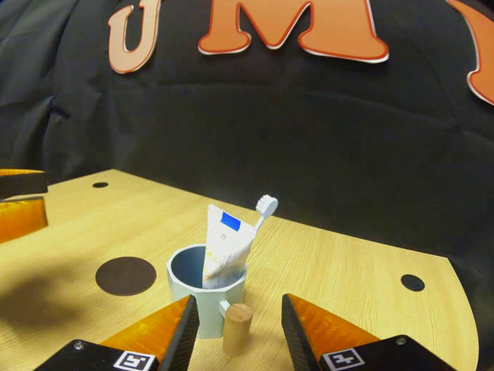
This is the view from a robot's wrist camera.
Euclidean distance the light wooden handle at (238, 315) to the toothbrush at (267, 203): 4.7 inches
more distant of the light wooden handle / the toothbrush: the toothbrush
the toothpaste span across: 1.3 inches
